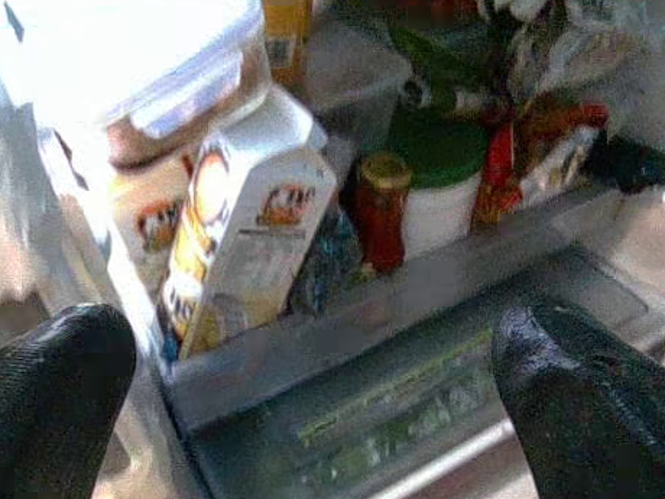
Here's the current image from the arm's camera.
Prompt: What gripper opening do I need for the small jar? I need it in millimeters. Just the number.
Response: 40

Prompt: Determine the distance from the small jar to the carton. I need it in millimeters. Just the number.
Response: 123

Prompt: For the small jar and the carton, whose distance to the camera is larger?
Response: small jar

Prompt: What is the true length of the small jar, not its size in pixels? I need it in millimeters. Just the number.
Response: 94

